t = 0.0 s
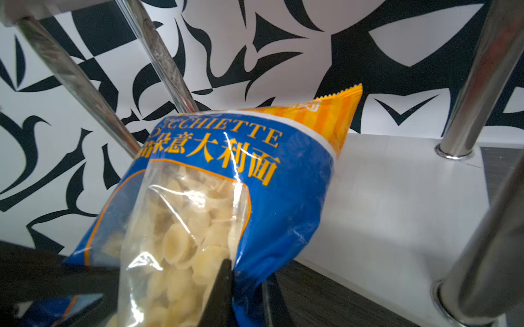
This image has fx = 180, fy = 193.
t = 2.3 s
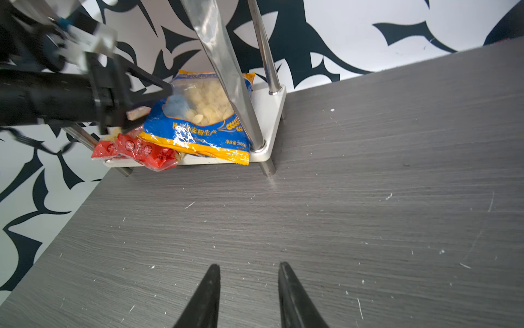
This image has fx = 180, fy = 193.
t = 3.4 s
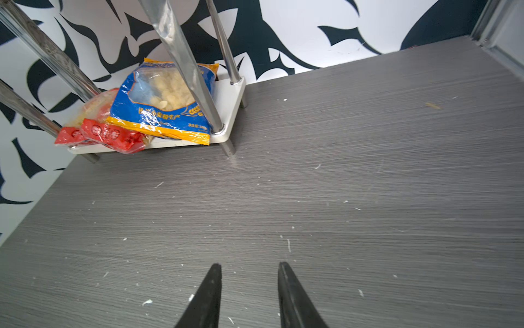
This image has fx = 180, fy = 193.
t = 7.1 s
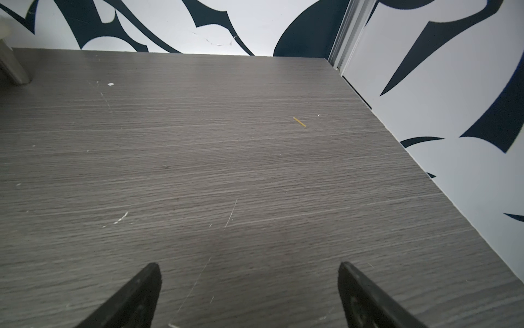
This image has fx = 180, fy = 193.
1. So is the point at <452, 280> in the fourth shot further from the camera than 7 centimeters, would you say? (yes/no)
Yes.
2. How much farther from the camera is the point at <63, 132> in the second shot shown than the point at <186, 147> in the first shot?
46.1 centimeters.
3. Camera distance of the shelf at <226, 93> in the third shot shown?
~43.1 centimeters.
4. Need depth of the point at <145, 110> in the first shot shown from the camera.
~56.2 centimeters.
